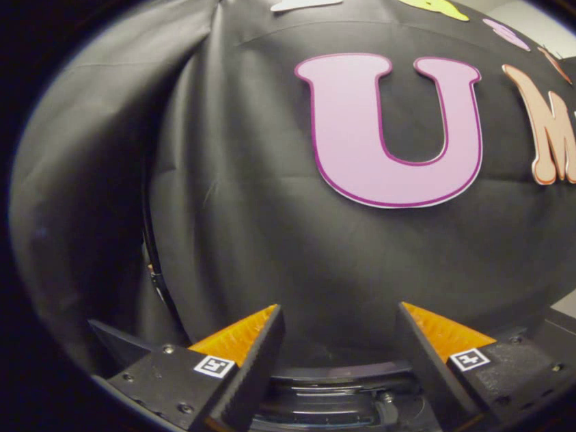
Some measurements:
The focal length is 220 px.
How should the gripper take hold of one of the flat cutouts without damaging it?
Pinch it gently by an edge and ease it away slowly, since it looks thin and could bend or tear.
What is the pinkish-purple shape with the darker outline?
It is a cutout of the letter U.
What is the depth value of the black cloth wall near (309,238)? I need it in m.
about 0.298 m
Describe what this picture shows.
A two-fingered gripper with orange pieces and square markers points toward a black sheet decorated with colorful letter cutouts.
